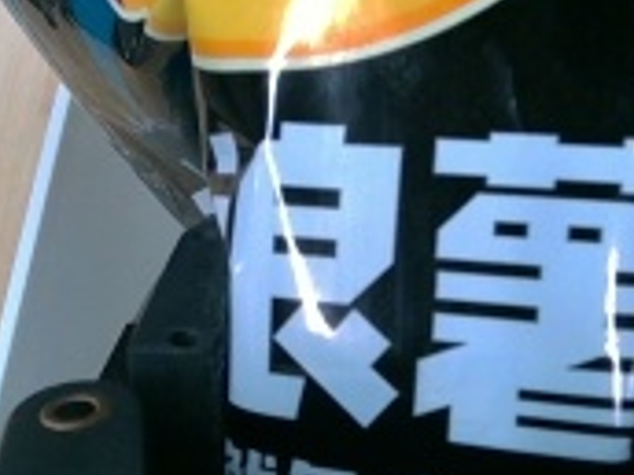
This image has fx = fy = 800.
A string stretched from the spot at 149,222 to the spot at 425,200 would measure 0.180 metres.
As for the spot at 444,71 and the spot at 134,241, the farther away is the spot at 134,241.
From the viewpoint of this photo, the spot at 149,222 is 0.239 metres away.
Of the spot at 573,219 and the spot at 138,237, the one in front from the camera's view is the spot at 573,219.
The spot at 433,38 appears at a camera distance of 0.068 metres.
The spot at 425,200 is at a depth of 0.070 metres.
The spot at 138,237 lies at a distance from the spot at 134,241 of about 0.002 metres.
